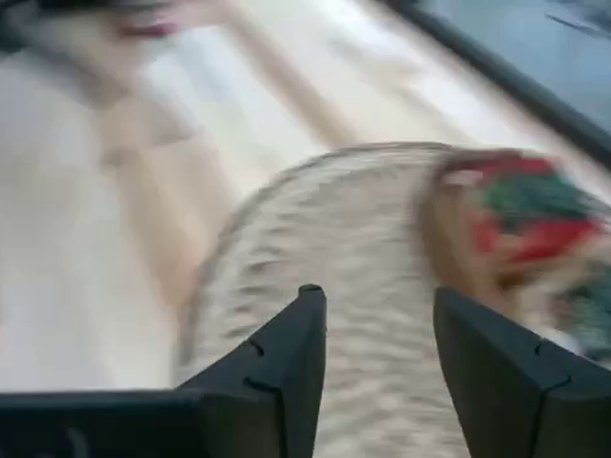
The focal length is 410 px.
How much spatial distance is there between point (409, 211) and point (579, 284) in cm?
13.7

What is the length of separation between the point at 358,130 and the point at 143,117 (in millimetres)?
198

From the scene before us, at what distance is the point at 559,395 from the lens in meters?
0.054

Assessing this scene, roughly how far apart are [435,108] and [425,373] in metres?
0.281

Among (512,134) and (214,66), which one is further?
(214,66)

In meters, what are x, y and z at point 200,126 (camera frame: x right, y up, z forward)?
(-0.095, 0.094, 0.388)

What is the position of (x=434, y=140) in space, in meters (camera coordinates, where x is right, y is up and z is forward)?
(0.124, 0.084, 0.386)

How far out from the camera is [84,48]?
460 millimetres

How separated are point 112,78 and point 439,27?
37.7 centimetres

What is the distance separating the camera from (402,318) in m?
0.267

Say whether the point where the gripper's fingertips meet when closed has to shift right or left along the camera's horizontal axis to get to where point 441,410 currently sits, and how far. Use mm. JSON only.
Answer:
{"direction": "right", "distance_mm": 58}

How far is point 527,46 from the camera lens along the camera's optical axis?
219.2 cm

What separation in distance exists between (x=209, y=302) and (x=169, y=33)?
1.168 feet

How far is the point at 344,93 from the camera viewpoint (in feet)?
1.403

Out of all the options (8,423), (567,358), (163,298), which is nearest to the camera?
(8,423)

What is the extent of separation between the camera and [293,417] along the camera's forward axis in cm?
6.8

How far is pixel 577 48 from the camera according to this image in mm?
2210

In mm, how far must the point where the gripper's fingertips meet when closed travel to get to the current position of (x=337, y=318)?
164

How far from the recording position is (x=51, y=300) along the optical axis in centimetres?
27.7

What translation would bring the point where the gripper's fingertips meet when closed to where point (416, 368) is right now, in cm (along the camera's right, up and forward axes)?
(4.8, -6.6, 13.9)

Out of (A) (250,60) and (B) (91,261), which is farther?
(A) (250,60)

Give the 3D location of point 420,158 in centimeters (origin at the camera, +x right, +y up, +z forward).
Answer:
(10.4, 6.3, 36.4)

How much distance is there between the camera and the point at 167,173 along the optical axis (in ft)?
1.147

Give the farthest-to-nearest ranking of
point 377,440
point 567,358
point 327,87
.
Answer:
point 327,87 → point 377,440 → point 567,358

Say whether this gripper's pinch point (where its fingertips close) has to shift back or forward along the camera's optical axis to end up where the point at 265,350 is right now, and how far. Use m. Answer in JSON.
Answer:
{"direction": "back", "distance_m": 0.036}

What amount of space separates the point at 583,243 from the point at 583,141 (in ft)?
0.710

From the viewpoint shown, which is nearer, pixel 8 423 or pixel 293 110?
pixel 8 423
